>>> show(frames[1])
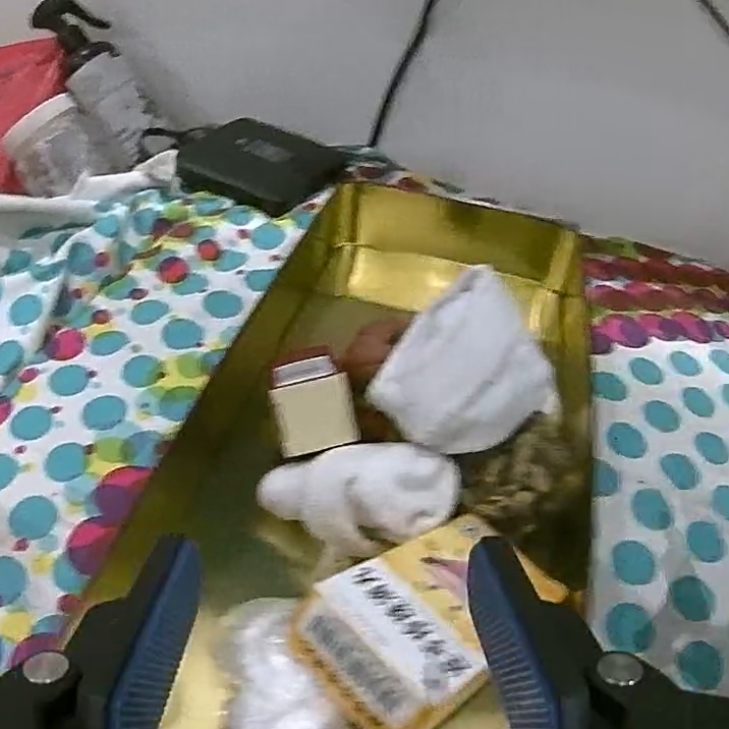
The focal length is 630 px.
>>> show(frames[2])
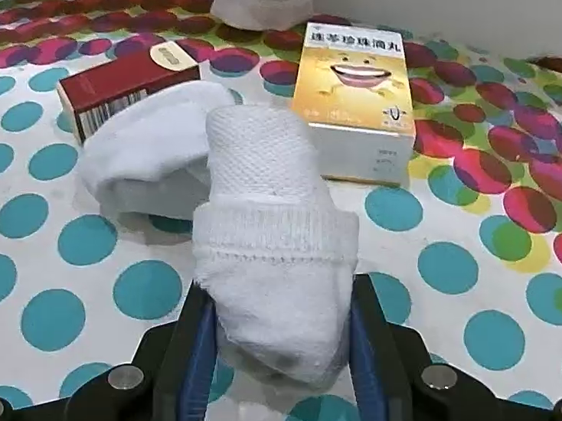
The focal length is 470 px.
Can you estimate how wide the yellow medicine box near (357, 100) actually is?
5.0 centimeters.
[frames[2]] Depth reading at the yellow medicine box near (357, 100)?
19.2 centimeters.
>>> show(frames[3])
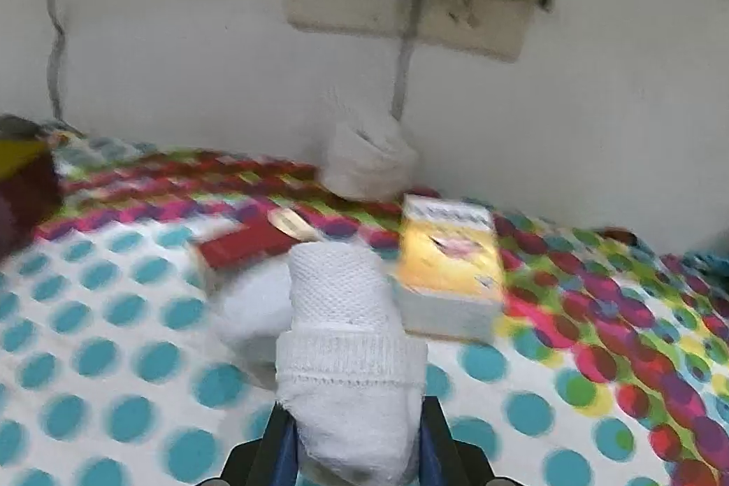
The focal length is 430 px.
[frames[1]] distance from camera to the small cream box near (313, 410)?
24.0 centimeters.
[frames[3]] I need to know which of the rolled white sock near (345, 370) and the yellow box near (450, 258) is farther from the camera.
The yellow box.
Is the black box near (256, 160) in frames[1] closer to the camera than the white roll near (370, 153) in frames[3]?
No.
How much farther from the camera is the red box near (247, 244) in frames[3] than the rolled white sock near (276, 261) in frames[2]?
10.2 centimeters.
